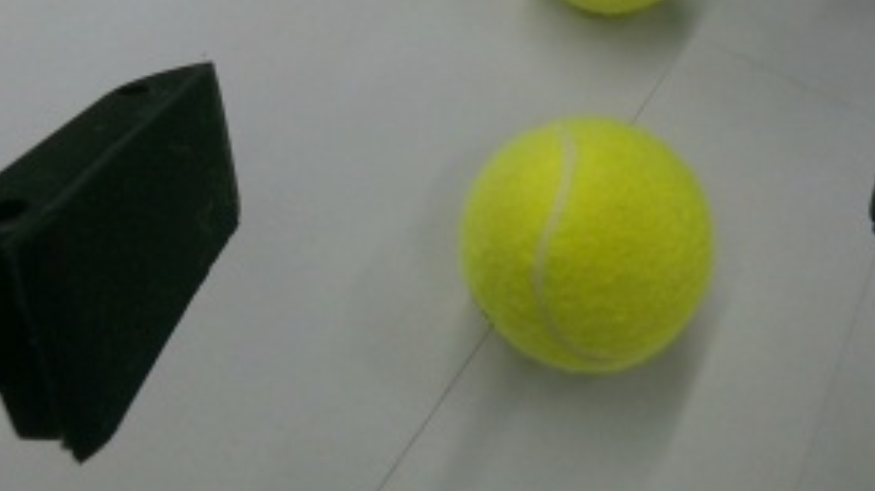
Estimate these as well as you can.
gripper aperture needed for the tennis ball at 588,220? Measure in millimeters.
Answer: 62 millimeters
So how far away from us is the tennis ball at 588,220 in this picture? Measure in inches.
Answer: 6.1 inches
